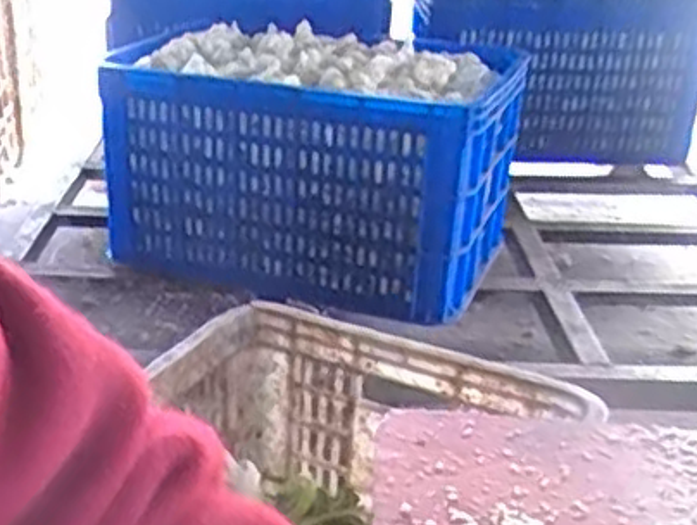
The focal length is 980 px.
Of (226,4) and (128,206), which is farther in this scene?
(226,4)

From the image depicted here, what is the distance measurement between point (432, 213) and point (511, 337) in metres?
0.392

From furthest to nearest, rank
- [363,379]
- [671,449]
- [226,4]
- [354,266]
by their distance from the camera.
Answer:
[226,4] > [354,266] > [363,379] > [671,449]

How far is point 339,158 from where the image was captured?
46.57 inches

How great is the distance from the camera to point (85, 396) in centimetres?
28.0

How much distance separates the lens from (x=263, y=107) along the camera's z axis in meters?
1.195

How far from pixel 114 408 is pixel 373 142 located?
89.6 centimetres

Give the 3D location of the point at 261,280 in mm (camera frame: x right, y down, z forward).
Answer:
(-114, 24, 1272)

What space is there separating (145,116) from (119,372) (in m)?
0.984

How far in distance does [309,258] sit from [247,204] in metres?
0.104

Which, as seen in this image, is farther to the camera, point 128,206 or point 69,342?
point 128,206

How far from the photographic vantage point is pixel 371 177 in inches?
46.43

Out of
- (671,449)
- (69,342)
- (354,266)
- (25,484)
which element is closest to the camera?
(25,484)

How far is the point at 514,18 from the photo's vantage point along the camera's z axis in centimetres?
182.1

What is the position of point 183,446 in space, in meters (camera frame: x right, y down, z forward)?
(-0.054, 0.061, 0.320)

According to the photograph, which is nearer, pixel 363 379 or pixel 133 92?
pixel 363 379

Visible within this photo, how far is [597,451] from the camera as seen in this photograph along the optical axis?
0.599 metres

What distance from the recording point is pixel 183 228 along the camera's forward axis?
4.232ft

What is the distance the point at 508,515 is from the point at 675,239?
114.0 cm

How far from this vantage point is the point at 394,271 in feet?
3.927

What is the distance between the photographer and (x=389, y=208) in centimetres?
118.4

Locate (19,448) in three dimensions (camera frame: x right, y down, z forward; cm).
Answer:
(-8.9, 5.1, 26.0)

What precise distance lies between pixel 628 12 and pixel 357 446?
122.5 cm
